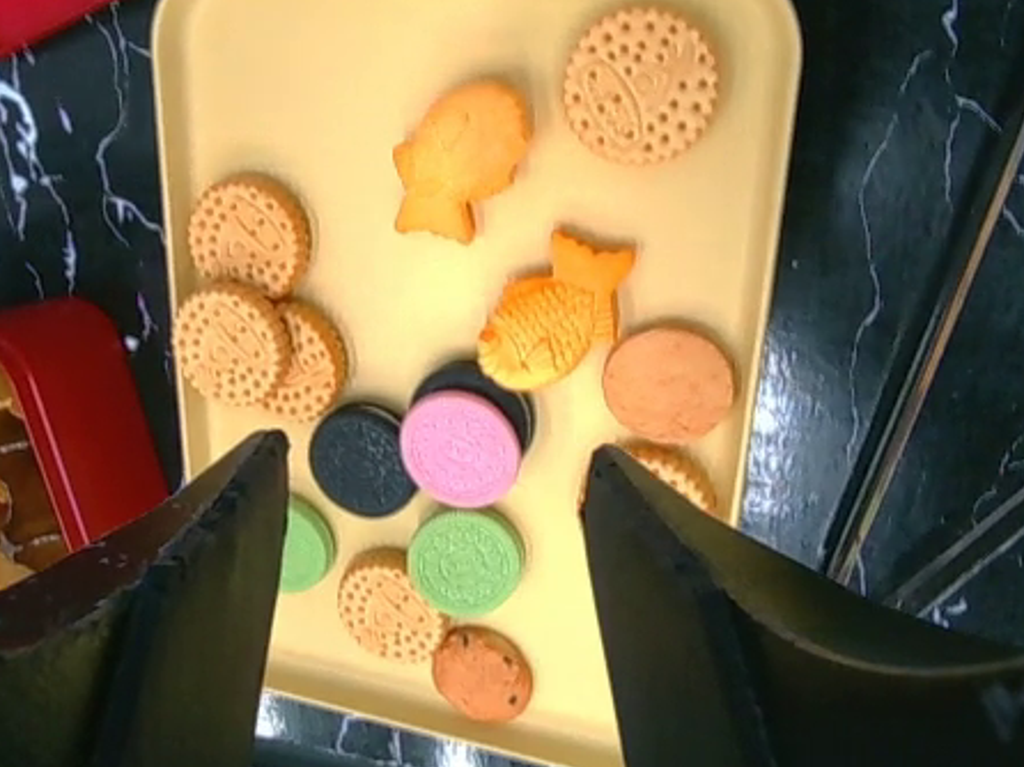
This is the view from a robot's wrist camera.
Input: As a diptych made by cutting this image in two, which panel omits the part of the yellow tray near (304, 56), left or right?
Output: right
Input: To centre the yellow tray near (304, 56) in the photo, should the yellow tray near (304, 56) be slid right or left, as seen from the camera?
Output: right
